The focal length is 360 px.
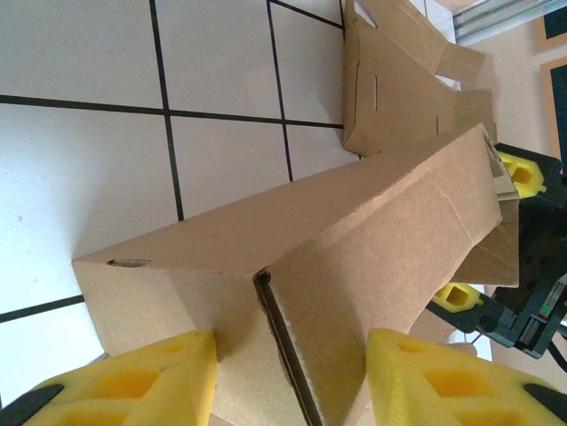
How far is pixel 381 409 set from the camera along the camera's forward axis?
79mm

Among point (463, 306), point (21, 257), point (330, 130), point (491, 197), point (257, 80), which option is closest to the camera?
point (21, 257)

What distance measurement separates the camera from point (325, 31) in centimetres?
33.4

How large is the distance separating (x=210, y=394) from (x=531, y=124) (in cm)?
61.3

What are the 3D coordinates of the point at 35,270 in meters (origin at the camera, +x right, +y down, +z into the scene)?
(-0.119, 0.028, 0.170)

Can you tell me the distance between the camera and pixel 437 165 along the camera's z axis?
0.474ft

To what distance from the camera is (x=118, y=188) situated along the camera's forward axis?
0.20 metres

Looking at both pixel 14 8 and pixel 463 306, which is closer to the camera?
pixel 14 8

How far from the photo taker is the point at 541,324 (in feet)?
0.68

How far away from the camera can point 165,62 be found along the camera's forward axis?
0.22 meters

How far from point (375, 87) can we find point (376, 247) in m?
0.32

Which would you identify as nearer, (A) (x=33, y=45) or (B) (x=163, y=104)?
(A) (x=33, y=45)

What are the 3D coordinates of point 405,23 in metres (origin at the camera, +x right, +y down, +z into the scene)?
(0.145, -0.226, 0.424)

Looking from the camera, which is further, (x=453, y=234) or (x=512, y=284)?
(x=512, y=284)

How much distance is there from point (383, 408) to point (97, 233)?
0.17 metres

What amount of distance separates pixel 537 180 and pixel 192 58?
0.749ft

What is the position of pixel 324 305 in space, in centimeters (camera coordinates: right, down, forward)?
(1.0, 2.2, 8.6)

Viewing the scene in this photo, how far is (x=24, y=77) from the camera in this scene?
6.80 inches

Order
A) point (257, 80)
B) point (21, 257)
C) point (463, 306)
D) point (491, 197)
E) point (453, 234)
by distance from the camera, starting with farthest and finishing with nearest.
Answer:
point (257, 80), point (463, 306), point (491, 197), point (21, 257), point (453, 234)

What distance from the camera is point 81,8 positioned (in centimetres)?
19.2

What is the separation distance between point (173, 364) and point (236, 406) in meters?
0.04

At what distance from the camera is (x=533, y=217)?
0.769ft

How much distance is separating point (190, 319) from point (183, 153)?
147 mm
